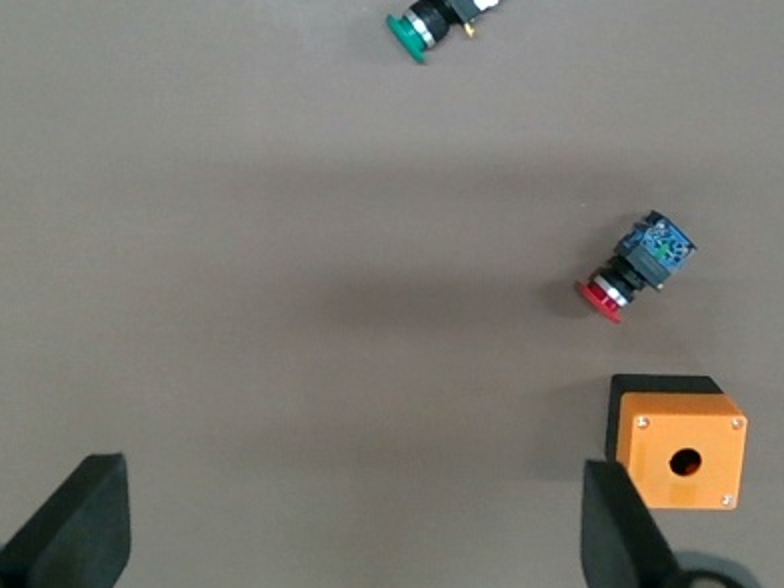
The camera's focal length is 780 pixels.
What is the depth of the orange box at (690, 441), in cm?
52.2
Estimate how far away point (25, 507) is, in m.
0.604
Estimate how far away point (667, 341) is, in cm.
57.2
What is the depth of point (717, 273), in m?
0.560
